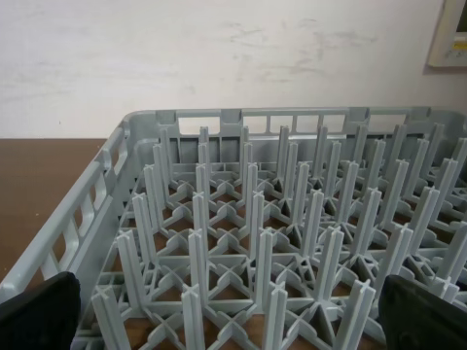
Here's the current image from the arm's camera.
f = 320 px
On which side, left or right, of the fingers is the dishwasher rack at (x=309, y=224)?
Right

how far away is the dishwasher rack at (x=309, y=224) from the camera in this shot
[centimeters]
About 30.4 cm

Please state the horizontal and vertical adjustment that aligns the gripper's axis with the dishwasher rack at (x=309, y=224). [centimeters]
7.8 cm to the right, then 9.9 cm down

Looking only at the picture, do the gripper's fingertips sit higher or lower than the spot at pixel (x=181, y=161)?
Lower

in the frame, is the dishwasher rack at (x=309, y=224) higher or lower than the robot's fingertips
Higher

